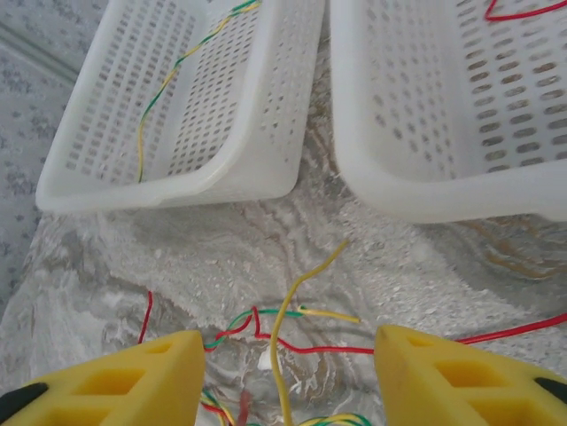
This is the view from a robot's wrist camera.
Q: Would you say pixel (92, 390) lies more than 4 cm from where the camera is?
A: yes
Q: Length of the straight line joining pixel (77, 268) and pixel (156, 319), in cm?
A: They're about 19.4 cm apart.
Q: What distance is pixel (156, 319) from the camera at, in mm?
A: 325 mm.
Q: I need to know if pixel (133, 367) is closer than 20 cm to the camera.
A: yes
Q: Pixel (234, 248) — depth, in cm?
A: 29.7 cm from the camera.
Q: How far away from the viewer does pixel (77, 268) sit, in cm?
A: It's about 44.7 cm away.
